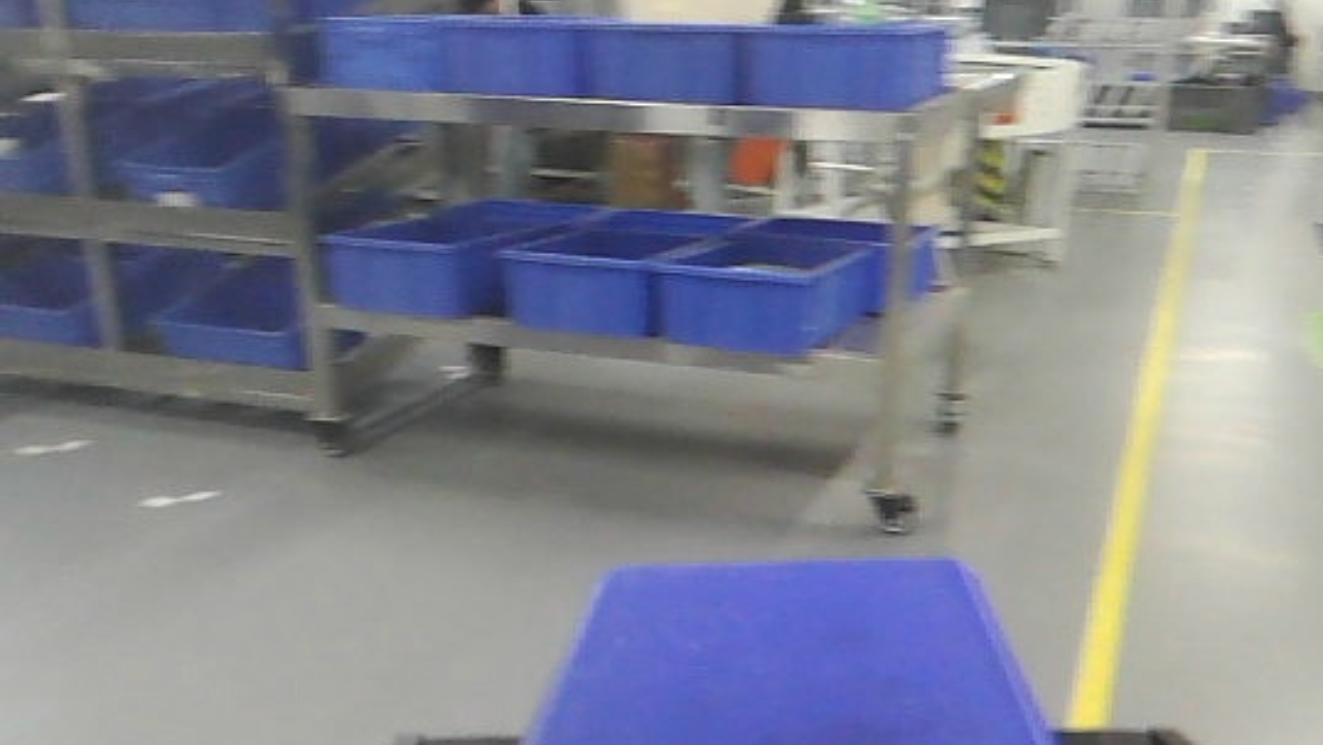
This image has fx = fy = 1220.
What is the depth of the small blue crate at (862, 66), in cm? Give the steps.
True size ≈ 41.3 cm
Edges: (746, 66), (943, 66)
Size in the image = 943 − 746 = 197 px
Distance from the camera = focal length × true size ÷ size in the image = 1220 × 41.3 ÷ 197 = 255.8 cm
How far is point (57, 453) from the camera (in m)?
2.941
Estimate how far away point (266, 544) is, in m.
2.492
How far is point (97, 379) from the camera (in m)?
3.134
